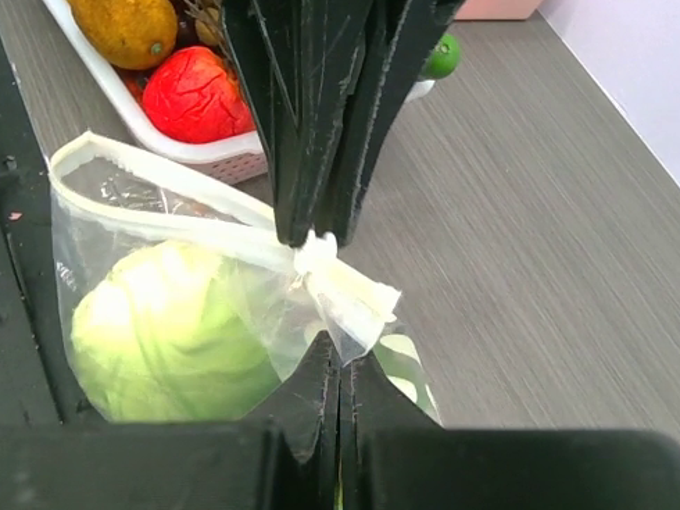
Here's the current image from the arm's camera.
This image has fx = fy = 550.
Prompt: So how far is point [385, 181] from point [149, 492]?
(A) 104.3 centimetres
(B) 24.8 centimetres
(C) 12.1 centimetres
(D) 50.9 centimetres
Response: (D)

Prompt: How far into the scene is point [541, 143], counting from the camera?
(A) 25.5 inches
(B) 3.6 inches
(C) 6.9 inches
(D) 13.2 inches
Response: (A)

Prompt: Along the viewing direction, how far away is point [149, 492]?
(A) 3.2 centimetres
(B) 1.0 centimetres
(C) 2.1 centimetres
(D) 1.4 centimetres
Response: (A)

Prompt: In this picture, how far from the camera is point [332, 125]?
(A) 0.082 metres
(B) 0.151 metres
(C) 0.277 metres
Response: (B)

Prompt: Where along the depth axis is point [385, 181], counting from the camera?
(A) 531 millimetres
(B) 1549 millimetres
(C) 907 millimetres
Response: (A)

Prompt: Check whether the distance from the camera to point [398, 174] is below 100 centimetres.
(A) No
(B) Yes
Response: (B)

